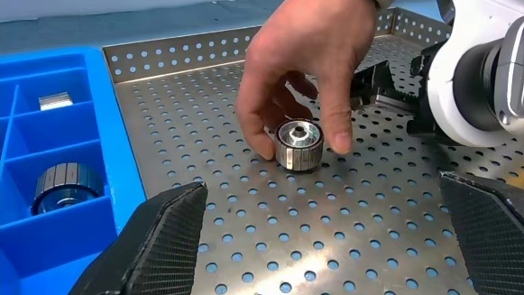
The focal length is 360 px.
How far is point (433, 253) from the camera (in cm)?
21.9
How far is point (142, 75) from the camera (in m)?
0.395
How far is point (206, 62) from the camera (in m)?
0.425
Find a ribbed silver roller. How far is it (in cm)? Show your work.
Pixel: (298, 137)
Edge pixels: (299, 119), (299, 170)
Span in the image = 170 - 119 = 51 px
Real span ~ 4.0 cm
Distance = focal length * real span / span in the image = 360 * 4.0 / 51 = 28.2 cm
